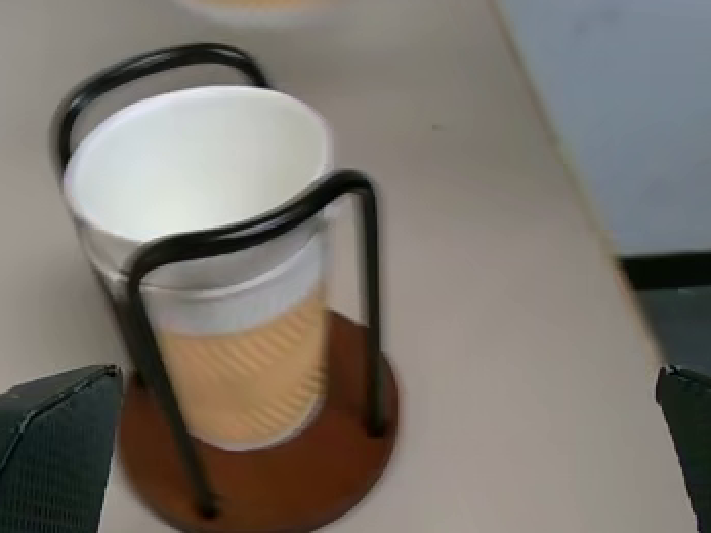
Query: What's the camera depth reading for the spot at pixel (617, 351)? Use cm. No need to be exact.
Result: Approximately 32 cm
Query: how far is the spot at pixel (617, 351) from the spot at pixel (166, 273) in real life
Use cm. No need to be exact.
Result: Approximately 19 cm
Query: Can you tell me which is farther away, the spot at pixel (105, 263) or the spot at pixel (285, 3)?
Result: The spot at pixel (285, 3)
